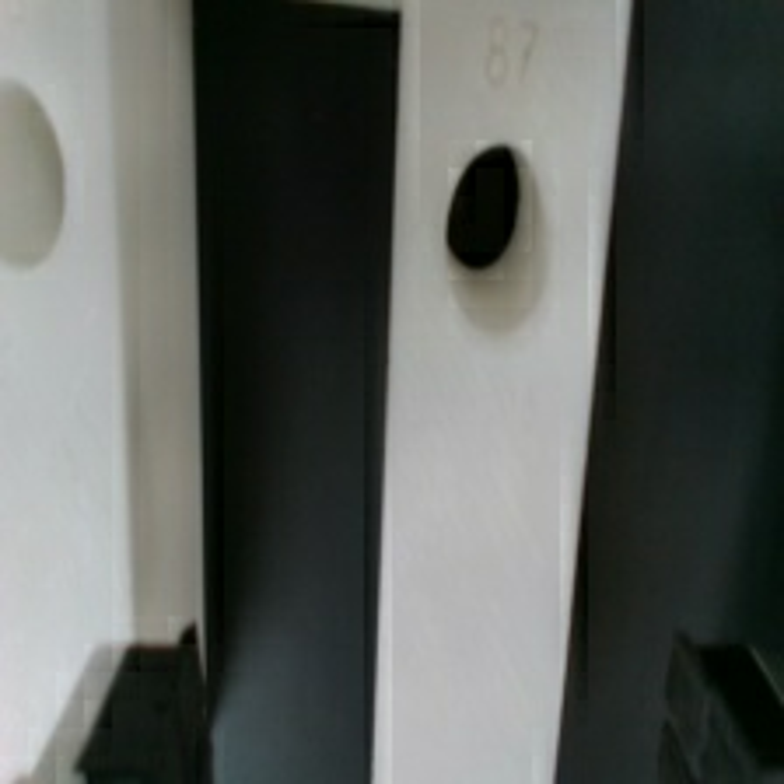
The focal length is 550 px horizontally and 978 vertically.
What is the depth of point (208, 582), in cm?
12.4
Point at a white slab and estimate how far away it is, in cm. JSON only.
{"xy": [491, 372], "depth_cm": 8.3}
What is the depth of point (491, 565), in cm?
8.8
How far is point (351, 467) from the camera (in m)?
0.12
